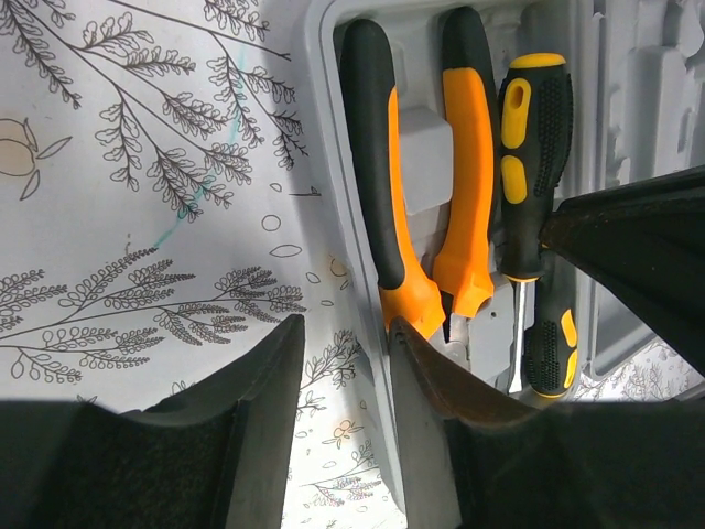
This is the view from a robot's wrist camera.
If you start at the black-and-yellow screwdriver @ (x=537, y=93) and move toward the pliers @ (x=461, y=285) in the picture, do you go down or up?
down

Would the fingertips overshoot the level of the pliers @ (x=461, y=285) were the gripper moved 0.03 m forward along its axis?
yes

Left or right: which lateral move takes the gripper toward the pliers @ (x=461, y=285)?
right

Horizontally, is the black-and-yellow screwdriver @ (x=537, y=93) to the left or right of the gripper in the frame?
right

